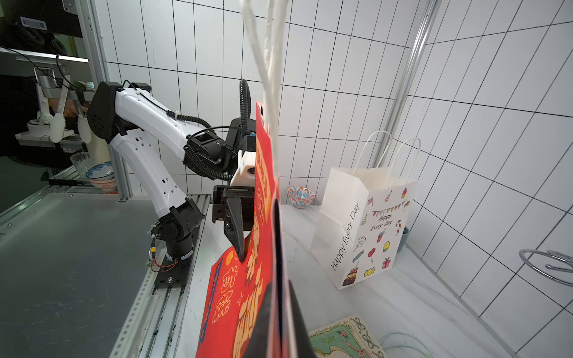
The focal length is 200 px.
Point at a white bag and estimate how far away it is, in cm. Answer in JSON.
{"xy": [361, 223], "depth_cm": 44.4}
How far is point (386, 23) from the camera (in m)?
0.669
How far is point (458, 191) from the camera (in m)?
0.577
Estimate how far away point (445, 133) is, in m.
0.616
